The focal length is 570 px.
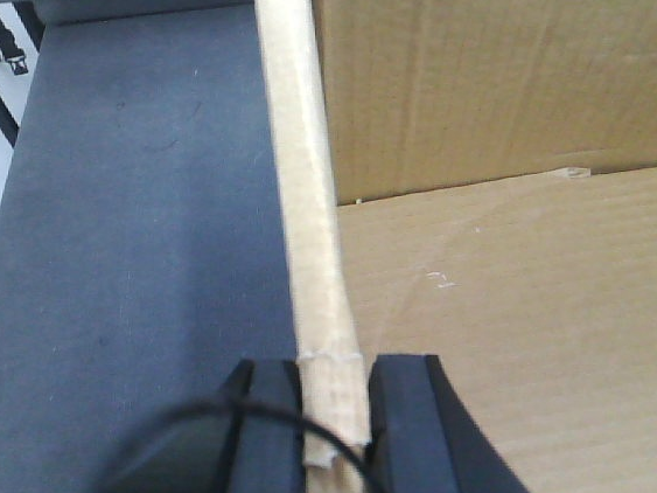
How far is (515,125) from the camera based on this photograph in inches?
12.05

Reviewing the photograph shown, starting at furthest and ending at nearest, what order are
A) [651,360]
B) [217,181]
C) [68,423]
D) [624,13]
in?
1. [217,181]
2. [68,423]
3. [651,360]
4. [624,13]

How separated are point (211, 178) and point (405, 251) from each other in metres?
0.402

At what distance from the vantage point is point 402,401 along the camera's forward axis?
0.297ft

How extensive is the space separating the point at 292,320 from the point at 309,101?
0.432 m

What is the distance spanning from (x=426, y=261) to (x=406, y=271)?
1.3 centimetres

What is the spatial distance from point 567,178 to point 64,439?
44.3 cm

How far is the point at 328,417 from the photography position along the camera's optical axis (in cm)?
8.9

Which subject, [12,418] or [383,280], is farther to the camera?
[12,418]

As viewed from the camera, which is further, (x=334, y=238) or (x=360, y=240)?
(x=360, y=240)

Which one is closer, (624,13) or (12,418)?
(624,13)

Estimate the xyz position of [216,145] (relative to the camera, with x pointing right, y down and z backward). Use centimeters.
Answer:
(-13.8, -12.4, -70.2)

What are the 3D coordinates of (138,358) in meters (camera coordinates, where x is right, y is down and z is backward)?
(-0.176, 0.103, -0.538)

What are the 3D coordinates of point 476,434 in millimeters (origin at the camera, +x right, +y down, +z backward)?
(21, 27, -85)

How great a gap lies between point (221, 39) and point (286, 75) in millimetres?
758

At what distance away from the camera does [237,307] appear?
0.563m

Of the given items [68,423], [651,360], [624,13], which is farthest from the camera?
[68,423]

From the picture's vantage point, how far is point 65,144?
2.368 feet

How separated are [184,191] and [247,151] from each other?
9.0 centimetres

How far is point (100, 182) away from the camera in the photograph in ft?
2.227

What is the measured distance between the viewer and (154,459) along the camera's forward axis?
7.7 cm

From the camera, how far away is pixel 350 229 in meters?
0.331

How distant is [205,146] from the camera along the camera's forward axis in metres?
0.703
